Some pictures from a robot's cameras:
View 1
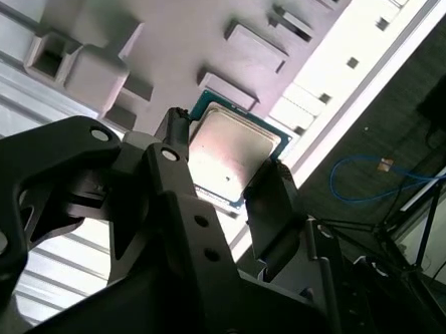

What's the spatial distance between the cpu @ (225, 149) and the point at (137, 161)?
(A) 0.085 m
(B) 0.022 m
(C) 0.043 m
(C) 0.043 m
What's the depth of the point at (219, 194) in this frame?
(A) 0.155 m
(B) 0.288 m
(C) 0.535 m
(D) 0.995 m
(A) 0.155 m
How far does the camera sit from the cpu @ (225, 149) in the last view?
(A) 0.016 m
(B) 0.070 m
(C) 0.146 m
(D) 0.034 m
(C) 0.146 m
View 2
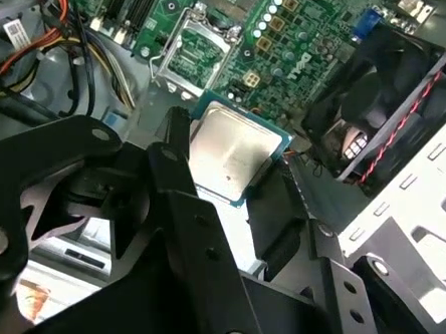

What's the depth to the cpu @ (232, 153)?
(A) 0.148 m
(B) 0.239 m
(A) 0.148 m
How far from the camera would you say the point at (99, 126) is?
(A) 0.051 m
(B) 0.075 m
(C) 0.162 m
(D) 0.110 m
(D) 0.110 m
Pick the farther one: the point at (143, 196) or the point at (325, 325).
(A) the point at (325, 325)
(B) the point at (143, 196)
(B) the point at (143, 196)
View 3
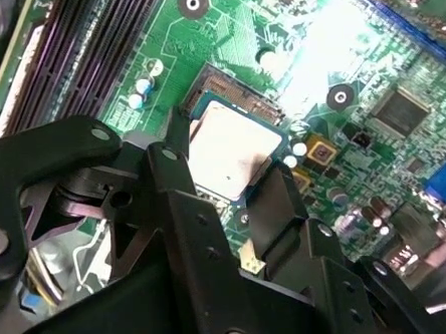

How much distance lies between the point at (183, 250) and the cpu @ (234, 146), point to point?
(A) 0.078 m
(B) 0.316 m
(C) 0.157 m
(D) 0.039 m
(A) 0.078 m
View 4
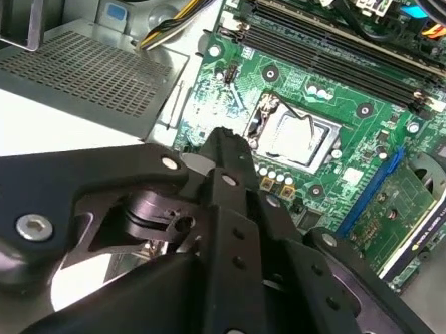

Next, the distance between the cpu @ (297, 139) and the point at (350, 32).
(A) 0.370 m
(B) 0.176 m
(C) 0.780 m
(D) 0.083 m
(D) 0.083 m
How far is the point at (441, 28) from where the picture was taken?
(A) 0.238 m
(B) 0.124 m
(A) 0.238 m
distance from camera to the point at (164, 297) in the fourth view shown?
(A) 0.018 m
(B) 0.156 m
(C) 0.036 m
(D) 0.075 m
(D) 0.075 m
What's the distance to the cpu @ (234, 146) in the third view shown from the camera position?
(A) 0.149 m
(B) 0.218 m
(A) 0.149 m
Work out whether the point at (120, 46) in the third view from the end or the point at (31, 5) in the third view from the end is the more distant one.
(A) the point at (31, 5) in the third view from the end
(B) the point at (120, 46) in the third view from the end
(B) the point at (120, 46) in the third view from the end
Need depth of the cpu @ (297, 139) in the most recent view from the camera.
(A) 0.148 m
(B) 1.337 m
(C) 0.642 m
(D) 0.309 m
(D) 0.309 m
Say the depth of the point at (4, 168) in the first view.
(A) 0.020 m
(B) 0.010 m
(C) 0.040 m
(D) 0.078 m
(D) 0.078 m
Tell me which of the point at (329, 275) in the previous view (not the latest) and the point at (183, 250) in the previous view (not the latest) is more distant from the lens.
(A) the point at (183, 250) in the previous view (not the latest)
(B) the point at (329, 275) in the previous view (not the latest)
(B) the point at (329, 275) in the previous view (not the latest)
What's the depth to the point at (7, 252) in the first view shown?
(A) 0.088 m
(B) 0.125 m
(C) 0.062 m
(C) 0.062 m
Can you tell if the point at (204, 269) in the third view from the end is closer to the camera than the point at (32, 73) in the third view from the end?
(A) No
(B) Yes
(B) Yes
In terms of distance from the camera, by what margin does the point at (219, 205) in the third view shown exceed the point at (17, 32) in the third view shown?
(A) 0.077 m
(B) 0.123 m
(A) 0.077 m
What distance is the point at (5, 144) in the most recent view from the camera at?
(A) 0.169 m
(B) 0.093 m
(A) 0.169 m
